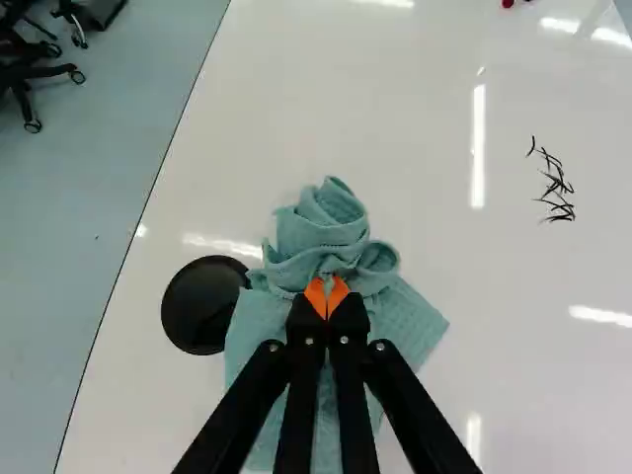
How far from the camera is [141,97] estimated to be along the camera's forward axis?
126.6 centimetres

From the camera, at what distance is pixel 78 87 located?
1.301 metres

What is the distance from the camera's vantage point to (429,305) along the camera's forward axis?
0.201 m

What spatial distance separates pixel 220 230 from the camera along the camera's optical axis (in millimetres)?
236

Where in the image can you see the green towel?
[326, 229]

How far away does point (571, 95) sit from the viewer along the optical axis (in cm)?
28.2

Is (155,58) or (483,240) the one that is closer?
(483,240)

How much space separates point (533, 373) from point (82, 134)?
6.280ft

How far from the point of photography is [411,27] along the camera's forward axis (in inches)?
12.40

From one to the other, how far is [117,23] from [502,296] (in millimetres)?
2490

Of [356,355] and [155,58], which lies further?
[155,58]

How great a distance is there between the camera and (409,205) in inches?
9.52

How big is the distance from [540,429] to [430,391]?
94mm

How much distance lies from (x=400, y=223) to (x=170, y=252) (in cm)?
22.9

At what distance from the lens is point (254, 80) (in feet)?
0.953

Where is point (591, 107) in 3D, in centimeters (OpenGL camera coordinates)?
(32.9, 17.4, -27.8)

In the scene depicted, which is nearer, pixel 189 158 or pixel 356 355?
pixel 356 355

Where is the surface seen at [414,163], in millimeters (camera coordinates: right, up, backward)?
(96, 91, -256)

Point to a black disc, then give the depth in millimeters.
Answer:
(188, 307), 215 millimeters
